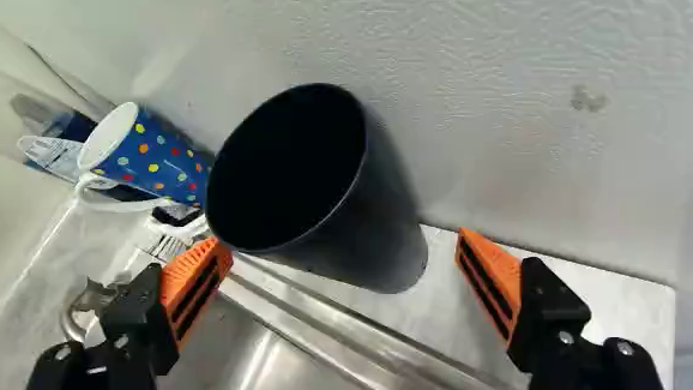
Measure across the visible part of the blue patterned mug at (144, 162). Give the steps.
Physical size ≈ 8.6 cm
Opposite edges: (138, 188), (155, 115)
Apparent size = sqrt((155 - 138)^2 + (188 - 115)^2) = 75 px
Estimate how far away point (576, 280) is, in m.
0.193
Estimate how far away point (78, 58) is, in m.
0.275
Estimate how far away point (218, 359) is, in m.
0.436
